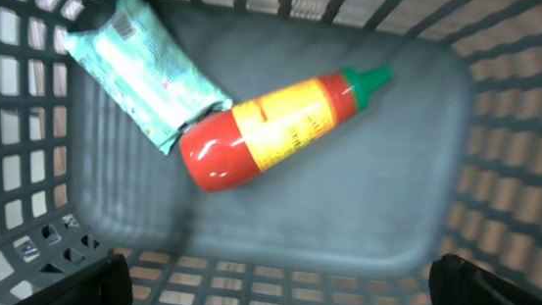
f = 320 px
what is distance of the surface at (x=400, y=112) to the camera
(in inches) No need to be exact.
11 inches

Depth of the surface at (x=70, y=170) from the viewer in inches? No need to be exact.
12 inches

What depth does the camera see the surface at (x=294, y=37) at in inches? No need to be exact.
11 inches

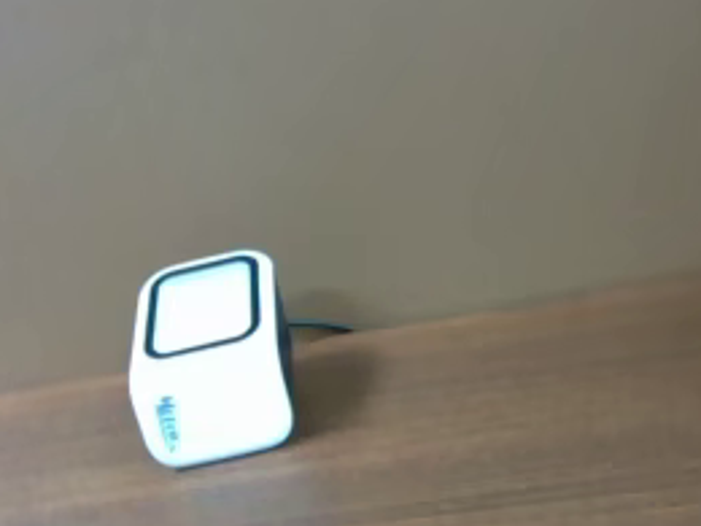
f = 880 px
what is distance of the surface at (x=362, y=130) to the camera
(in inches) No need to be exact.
23 inches

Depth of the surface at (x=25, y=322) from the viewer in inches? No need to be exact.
27 inches

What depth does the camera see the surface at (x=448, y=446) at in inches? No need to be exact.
19 inches

